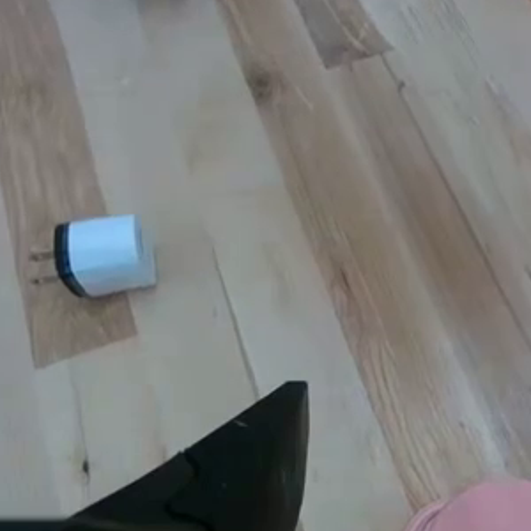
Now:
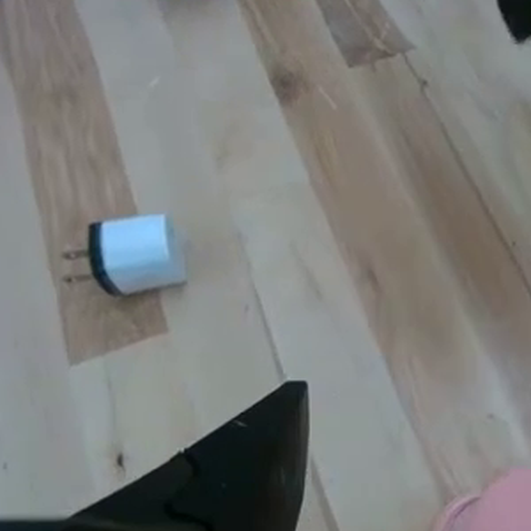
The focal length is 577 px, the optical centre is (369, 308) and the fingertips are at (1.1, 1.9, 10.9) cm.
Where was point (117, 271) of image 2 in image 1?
[85, 273]
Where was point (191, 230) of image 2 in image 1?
[161, 232]
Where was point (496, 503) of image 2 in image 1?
[467, 512]
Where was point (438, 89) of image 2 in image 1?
[415, 91]
